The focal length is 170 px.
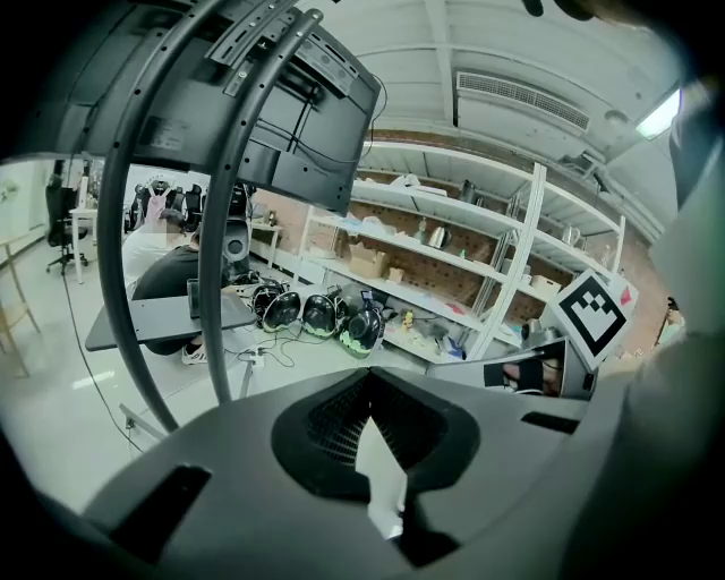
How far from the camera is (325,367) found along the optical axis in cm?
117.9

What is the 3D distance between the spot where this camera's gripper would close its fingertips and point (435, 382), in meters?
0.04

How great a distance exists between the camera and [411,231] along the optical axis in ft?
6.35

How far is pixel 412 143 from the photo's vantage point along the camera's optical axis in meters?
1.75

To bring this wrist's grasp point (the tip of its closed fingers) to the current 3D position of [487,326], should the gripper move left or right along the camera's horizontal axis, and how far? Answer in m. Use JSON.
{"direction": "right", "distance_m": 0.964}

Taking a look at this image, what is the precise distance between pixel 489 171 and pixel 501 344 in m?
1.77

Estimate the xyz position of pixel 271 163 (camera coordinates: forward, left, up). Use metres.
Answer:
(0.345, 0.237, 0.317)

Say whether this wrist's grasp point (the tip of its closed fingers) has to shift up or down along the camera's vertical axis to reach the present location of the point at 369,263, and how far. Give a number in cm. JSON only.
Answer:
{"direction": "up", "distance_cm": 27.9}

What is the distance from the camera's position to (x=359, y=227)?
59.41 inches

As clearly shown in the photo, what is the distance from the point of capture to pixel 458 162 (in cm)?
117.5

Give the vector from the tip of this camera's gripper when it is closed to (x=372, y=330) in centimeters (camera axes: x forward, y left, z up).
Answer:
(122.4, -4.6, -27.1)

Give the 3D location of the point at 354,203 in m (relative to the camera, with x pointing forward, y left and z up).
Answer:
(2.173, 0.152, 1.159)

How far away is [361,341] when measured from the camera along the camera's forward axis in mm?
1326

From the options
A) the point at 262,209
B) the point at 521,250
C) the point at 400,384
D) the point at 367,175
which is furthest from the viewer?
the point at 262,209

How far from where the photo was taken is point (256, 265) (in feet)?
8.76

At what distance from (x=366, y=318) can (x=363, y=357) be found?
1.081ft

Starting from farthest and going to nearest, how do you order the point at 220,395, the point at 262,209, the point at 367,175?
1. the point at 262,209
2. the point at 367,175
3. the point at 220,395

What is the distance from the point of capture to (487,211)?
1.08 meters

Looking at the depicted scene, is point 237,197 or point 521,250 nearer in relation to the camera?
point 521,250

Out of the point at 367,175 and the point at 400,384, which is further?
the point at 367,175

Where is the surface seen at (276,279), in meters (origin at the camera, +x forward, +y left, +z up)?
(2.442, 1.340, 0.152)

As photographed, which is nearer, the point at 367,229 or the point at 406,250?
the point at 367,229

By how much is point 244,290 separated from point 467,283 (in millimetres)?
2438

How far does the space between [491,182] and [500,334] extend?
1.40 m

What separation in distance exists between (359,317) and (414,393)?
1.31 metres

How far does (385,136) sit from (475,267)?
6.916 feet

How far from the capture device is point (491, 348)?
64.45 inches
